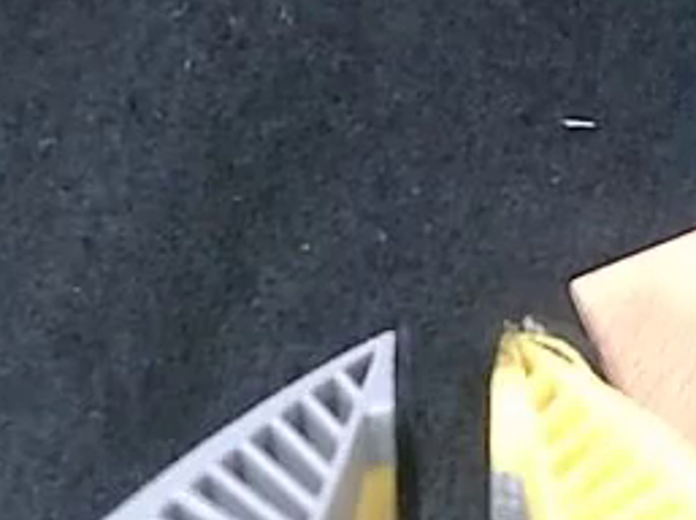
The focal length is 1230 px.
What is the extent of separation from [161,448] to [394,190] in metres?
0.042

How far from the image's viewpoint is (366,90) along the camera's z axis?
0.519ft

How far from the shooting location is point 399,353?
152 millimetres

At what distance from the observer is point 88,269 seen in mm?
159

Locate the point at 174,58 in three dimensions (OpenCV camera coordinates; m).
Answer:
(-0.022, -0.026, 0.162)

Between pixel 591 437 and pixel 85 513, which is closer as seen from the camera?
pixel 591 437

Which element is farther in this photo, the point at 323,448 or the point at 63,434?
the point at 63,434

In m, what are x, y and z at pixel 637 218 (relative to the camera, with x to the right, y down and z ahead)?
(0.036, -0.005, 0.152)

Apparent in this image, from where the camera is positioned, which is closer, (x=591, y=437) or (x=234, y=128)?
(x=591, y=437)

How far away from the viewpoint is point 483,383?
0.494 ft

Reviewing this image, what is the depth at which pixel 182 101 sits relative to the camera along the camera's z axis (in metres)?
0.161

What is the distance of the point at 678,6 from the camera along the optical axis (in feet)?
0.509

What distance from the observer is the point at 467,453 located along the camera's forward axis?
5.88 inches

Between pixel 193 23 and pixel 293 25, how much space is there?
0.013m

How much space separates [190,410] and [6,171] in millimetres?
39

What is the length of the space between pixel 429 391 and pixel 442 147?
31 mm

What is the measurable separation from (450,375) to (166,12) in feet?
0.198

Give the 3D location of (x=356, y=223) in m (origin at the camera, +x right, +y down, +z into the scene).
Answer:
(0.001, -0.005, 0.156)

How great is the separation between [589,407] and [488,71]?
0.056 meters

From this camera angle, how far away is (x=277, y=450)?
0.387ft

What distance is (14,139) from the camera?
163 mm
